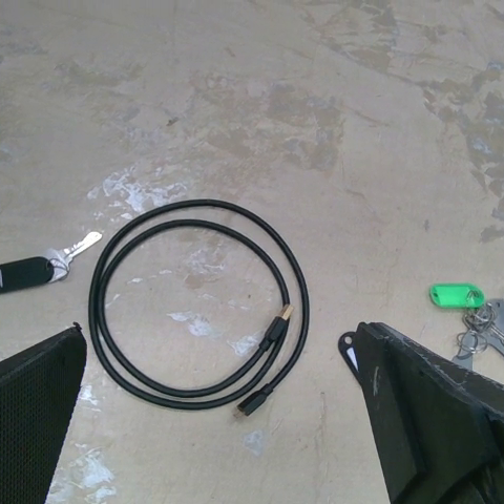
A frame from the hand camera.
Question: For the next grasp on the black tag located at 26,273, shift left or shift right?
Answer: left

Question: Give the lateral move that would center the gripper on the green key. (Unit: cm) Round it.
Answer: right by 17 cm

Question: What is the projected distance from the fingertips to the green key along the approach direction (cm)? Round it.
Answer: 14 cm

Question: What forward advance puts the fingertips level with the black tag located at 26,273 (cm)? Round it.
Answer: 13 cm

